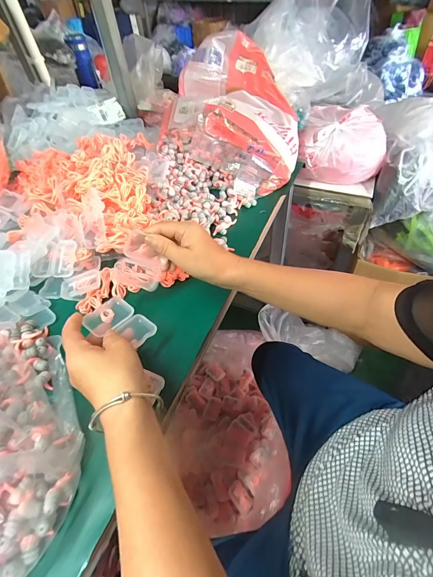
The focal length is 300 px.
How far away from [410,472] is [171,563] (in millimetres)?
198

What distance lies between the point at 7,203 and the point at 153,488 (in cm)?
57.4

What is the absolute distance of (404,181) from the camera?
66.6cm

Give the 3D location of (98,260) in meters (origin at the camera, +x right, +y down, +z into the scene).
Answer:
(-0.187, -0.047, 0.482)

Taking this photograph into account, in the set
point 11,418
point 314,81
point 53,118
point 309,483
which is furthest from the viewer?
point 314,81

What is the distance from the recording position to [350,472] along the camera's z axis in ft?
1.064

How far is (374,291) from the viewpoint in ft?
1.187

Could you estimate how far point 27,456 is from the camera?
0.952 ft

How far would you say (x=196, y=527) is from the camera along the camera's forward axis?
22.8 centimetres

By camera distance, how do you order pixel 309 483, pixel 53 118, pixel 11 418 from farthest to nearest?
pixel 53 118, pixel 309 483, pixel 11 418

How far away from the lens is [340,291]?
371 mm

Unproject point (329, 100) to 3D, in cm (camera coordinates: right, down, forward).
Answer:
(33.8, -56.7, 84.6)

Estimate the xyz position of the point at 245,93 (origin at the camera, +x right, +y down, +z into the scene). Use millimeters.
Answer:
(60, -408, 596)

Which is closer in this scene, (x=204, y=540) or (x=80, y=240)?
(x=204, y=540)

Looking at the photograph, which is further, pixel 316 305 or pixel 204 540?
pixel 316 305

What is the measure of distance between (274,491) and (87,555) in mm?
355

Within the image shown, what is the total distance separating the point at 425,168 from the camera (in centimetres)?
64.9

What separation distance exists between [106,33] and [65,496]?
84.6cm

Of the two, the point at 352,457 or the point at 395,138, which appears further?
the point at 395,138

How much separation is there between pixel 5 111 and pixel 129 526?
0.926m

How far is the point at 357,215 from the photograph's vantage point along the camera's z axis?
0.729 m

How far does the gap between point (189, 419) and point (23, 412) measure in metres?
0.499

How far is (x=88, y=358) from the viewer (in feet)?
0.937
